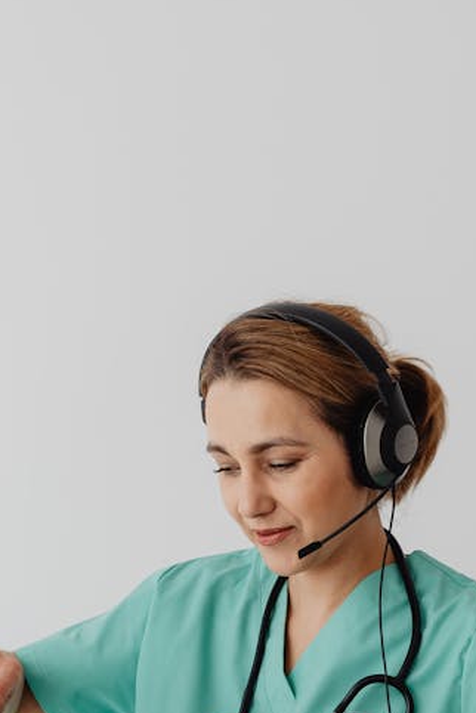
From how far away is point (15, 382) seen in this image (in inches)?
87.8

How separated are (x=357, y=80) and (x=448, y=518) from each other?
65 cm

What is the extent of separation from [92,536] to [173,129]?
0.60m

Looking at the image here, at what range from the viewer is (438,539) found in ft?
7.23

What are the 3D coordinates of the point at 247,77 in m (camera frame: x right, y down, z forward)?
(0.01, -0.40, 2.25)

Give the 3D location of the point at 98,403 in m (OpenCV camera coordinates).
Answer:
(-0.20, 0.07, 2.23)

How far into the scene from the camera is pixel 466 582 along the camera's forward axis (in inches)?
53.5

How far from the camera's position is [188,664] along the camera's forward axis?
1388 mm

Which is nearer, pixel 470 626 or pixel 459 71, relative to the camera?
pixel 470 626

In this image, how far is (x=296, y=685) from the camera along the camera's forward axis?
1.33 m

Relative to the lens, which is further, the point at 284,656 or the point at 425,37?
the point at 425,37

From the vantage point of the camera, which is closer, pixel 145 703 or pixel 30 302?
pixel 145 703

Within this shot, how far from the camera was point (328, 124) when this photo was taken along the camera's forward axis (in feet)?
7.39

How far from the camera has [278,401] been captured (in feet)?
4.40

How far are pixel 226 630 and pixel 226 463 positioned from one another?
160mm

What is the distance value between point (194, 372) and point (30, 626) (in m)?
0.44

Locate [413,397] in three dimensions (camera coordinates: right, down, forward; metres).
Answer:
(0.16, 0.04, 1.43)

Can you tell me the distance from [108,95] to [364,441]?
1091mm

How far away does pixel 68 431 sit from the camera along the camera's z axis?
222cm

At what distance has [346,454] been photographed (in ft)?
4.42

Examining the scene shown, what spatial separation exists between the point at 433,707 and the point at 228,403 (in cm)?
32
